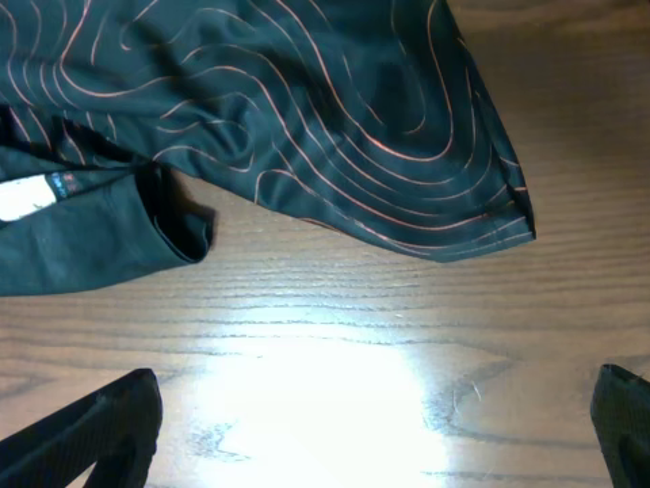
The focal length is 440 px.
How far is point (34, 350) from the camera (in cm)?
26.2
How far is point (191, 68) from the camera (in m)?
0.241
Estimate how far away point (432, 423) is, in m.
0.256
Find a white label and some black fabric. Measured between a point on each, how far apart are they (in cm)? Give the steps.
White label: at (16, 198), depth ≈ 25.2 cm
Black fabric: at (309, 100), depth ≈ 23.8 cm
Offset in the image plane ≈ 17.9 cm
Depth offset = 25.2 - 23.8 = 1.4 cm
Straight-line distance = √(offset in the image plane² + depth offset²) = √(17.9² + 1.4²) = 18.0 cm
